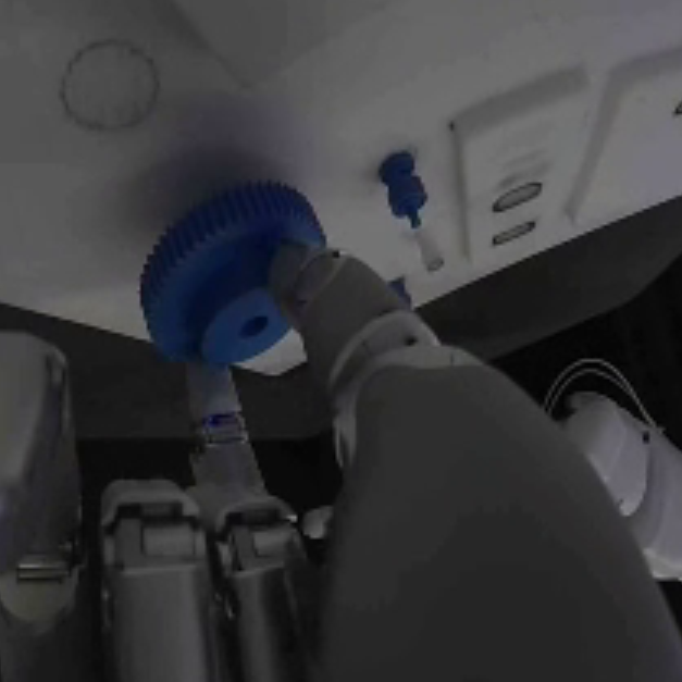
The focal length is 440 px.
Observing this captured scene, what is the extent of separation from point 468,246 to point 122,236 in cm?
16.8

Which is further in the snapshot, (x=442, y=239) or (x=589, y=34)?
(x=442, y=239)

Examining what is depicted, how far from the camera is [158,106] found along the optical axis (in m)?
0.102

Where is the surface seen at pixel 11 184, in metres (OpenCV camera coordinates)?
(-0.087, -0.038, 0.097)

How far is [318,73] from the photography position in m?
0.113

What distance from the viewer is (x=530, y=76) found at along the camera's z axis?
13.5cm

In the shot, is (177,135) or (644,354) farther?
(644,354)

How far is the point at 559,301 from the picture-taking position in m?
0.450

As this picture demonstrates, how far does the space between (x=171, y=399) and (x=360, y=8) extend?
0.270 meters

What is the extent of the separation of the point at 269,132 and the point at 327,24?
1.79 inches

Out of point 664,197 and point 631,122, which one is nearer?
point 631,122

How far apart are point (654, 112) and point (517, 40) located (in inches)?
3.32

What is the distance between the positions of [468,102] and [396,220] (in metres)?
0.063

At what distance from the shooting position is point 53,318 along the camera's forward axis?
157 millimetres

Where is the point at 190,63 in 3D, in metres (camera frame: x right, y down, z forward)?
(-0.035, -0.054, 0.096)

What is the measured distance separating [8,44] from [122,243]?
0.075 m

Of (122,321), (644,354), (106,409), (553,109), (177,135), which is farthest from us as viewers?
(644,354)

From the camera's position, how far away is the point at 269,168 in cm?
14.0

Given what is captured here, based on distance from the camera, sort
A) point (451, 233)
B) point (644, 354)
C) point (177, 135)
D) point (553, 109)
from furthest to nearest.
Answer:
point (644, 354), point (451, 233), point (553, 109), point (177, 135)

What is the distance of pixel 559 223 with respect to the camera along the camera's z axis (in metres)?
0.249

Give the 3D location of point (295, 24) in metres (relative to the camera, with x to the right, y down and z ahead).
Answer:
(-0.009, -0.052, 0.082)

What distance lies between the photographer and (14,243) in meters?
0.114

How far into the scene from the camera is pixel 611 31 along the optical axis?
12.0 cm
